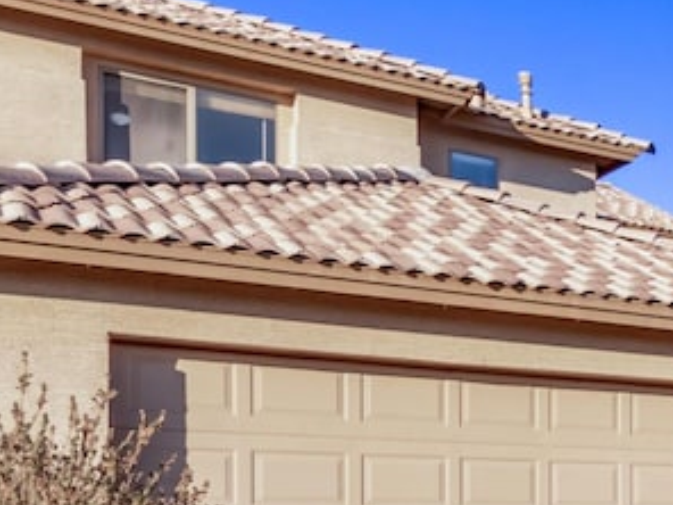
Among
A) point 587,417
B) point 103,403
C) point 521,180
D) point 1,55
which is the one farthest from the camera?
point 521,180

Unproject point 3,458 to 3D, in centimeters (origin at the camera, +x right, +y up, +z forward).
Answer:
(-127, -79, 412)

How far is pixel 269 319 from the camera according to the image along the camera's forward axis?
841cm

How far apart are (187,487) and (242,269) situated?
3.74 metres

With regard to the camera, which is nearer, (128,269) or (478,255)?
(128,269)

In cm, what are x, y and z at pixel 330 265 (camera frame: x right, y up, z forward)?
(-4, -10, 838)

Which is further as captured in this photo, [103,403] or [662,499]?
[662,499]

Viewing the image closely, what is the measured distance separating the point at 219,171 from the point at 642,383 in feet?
15.2

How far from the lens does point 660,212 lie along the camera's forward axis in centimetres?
1994

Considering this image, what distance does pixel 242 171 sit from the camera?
36.1 feet

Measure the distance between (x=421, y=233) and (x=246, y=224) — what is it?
1.94m

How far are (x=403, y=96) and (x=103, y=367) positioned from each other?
699 centimetres

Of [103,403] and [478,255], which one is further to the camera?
[478,255]

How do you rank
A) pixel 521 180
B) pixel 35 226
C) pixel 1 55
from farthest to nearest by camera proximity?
pixel 521 180 > pixel 1 55 > pixel 35 226

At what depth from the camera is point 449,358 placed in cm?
903

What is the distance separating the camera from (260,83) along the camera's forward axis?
12.8 meters

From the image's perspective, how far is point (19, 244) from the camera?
7.48 meters

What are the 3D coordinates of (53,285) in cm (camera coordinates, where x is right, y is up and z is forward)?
(-201, -24, 776)

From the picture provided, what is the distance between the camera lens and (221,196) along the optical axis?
9.94m

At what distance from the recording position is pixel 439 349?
29.5ft

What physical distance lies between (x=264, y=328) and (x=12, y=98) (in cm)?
473

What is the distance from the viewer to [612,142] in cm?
1601

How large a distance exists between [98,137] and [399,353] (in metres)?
4.78
